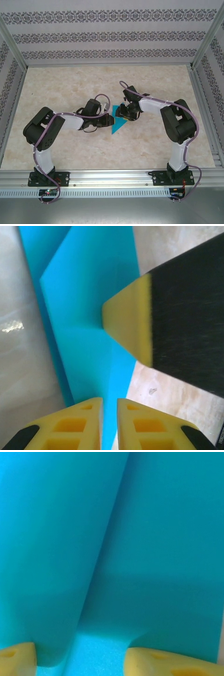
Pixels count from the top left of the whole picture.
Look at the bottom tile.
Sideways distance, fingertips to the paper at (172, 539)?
2.5 centimetres right

